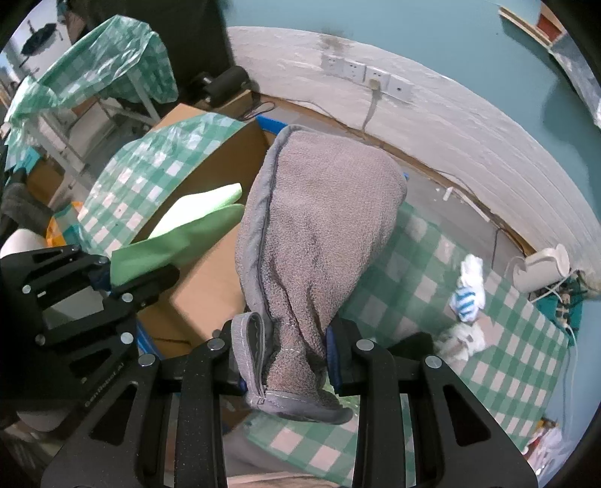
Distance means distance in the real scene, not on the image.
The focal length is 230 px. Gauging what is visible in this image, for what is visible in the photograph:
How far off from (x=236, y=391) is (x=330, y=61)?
36.12 inches

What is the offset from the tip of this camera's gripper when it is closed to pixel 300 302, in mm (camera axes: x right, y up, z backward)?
(3, 12, 35)

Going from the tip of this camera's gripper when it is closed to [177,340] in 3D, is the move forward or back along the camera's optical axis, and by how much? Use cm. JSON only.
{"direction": "forward", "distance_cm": 12.4}

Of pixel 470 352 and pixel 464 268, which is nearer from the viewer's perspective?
pixel 470 352

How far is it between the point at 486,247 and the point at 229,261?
0.91 metres

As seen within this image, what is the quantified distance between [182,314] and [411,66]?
841 mm

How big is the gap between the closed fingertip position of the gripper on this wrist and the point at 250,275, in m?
0.04

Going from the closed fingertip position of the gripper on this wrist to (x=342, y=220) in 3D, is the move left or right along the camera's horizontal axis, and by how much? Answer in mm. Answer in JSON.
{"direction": "right", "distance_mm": 25}

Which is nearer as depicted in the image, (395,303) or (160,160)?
(395,303)

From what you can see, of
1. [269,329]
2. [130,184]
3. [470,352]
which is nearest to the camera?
[269,329]

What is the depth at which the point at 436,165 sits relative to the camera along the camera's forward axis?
72.8 centimetres

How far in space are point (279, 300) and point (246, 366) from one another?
34 mm

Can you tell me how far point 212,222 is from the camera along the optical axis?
146 mm

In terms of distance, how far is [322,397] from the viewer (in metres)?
0.08

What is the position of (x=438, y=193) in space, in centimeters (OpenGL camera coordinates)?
(57.3, 19.3, -75.1)

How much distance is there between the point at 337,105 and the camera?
808 millimetres

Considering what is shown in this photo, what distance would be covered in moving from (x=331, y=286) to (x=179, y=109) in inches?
23.75

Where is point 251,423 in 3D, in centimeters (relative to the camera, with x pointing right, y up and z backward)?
(-5.1, -23.4, -23.1)

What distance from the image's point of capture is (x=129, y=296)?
4.24 inches

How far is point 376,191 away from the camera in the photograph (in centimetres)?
12.7

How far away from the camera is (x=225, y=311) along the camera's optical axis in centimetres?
29.8

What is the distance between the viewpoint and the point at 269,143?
1.093ft

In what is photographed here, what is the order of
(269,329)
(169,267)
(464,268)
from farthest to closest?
(464,268)
(169,267)
(269,329)

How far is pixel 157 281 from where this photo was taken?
13.1 cm

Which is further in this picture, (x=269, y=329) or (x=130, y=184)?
(x=130, y=184)

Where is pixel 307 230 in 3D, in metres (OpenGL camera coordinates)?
(0.008, 0.006, -0.114)

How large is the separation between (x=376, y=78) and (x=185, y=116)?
60.8cm
